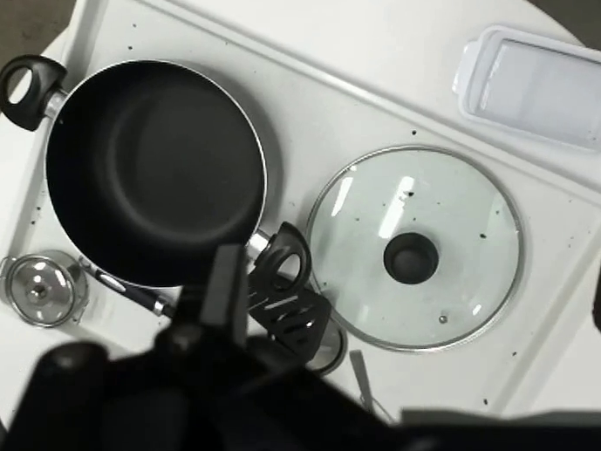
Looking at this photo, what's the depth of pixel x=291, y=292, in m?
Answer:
approx. 0.700 metres
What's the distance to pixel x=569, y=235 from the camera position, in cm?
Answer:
approx. 70.9 centimetres
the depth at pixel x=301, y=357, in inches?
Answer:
approx. 31.0 inches
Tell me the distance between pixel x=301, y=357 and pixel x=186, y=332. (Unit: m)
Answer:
approx. 0.687 metres
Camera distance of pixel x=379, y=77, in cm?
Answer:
approx. 70.9 centimetres
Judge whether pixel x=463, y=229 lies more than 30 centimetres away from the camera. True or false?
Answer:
true
